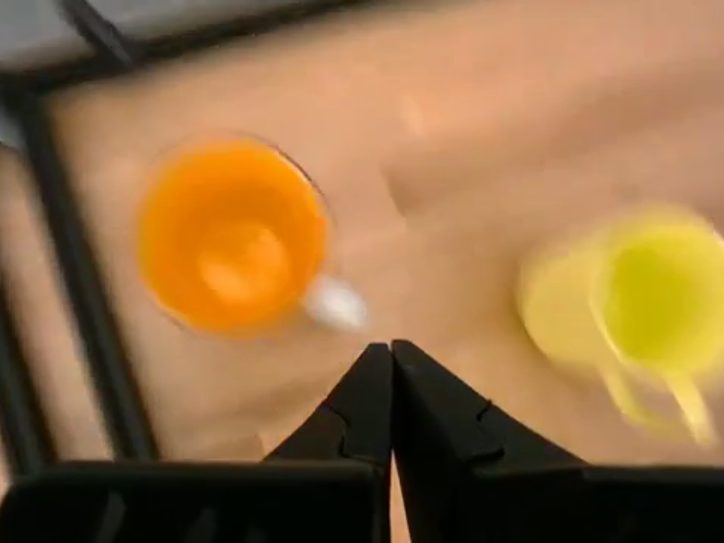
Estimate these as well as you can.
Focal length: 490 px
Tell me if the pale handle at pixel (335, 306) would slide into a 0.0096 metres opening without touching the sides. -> no
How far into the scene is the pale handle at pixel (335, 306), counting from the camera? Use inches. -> approximately 9.2 inches
